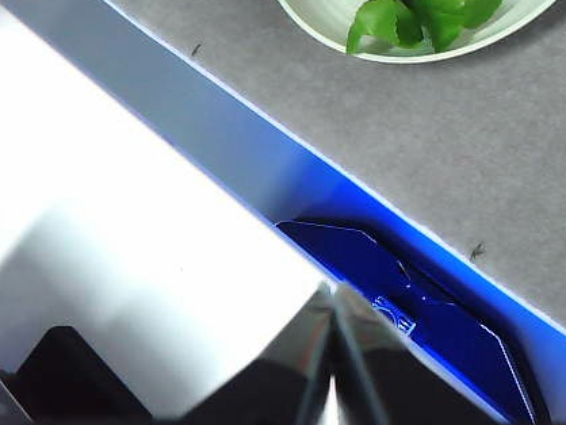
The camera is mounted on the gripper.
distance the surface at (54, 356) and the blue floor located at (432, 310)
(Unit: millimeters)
They're about 657 mm apart.
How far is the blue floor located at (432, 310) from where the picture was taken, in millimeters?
Around 937 mm.
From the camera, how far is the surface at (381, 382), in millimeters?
It's roughly 90 mm from the lens.
